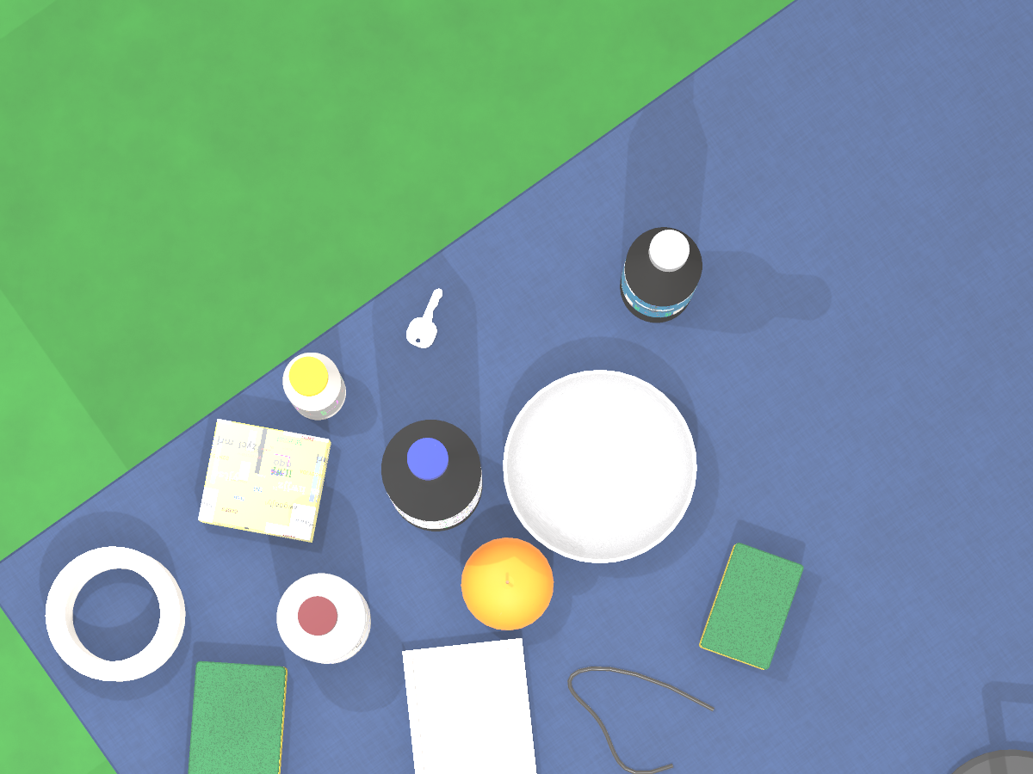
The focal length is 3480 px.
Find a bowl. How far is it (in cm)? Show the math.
Pixel: (599, 466)
Endpoints: (531, 398), (667, 534)
Apparent size = √((667 − 531)² + (534 − 398)²) = 192 px
True size ≈ 15.5 cm
Depth = focal length × true size ÷ apparent size = 3480 × 15.5 ÷ 192 = 280.9 cm
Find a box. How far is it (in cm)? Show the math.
Pixel: (264, 480)
Endpoints: (208, 470), (321, 491)
Apparent size = √((321 − 208)² + (491 − 470)²) = 115 px
True size ≈ 9.3 cm
Depth = focal length × true size ÷ apparent size = 3480 × 9.3 ÷ 115 = 281.4 cm
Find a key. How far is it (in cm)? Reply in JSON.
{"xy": [424, 324], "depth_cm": 284.5}
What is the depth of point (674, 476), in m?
2.82
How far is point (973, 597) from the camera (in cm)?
282.9
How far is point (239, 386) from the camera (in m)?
3.71
